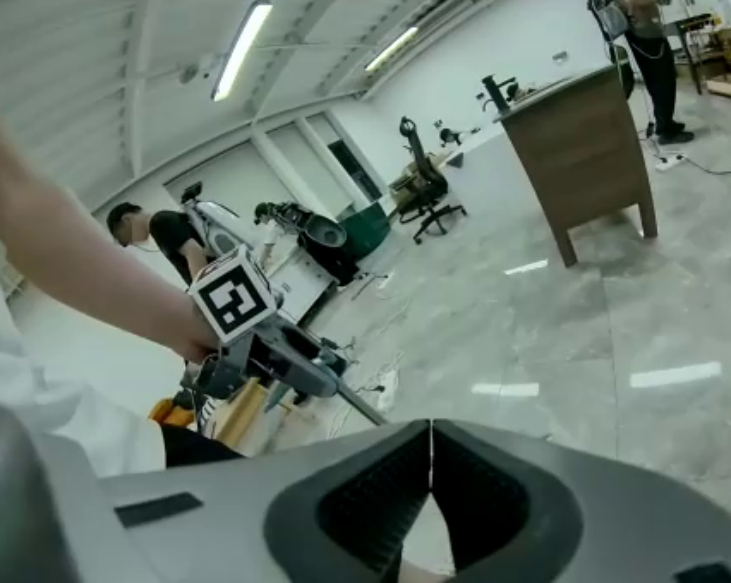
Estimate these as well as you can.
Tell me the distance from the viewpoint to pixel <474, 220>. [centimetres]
I'd say 208.2 centimetres.
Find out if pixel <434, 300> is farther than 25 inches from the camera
yes
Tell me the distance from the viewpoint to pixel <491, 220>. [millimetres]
I'd estimate 1859 millimetres.
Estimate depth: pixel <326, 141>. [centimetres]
I'd say 425.5 centimetres.
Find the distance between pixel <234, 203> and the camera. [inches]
I'd say 125.8 inches.
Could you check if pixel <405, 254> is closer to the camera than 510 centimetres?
yes
